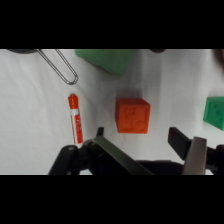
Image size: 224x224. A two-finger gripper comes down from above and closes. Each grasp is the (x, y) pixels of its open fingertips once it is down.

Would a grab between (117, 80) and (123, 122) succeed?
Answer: No

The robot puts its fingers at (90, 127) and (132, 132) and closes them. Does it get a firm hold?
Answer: No

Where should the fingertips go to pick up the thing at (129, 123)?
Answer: [[110, 111], [150, 118]]

